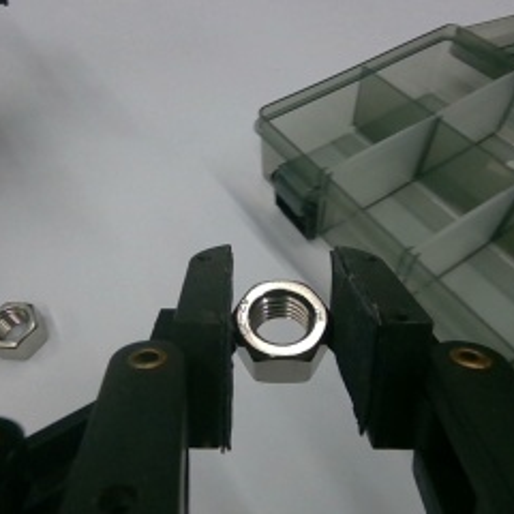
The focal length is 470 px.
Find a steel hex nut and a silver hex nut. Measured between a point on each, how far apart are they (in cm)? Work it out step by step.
Steel hex nut: at (16, 333), depth: about 18.8 cm
Silver hex nut: at (279, 298), depth: about 9.4 cm
Difference across the image: about 10.2 cm
Depth difference = 18.8 - 9.4 = 9.4 cm
Distance = sqrt(difference across the image^2 + depth difference^2) = sqrt(10.2^2 + 9.4^2) = 13.9 cm
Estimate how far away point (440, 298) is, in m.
0.16
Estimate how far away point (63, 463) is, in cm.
6.4
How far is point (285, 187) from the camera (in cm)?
20.7
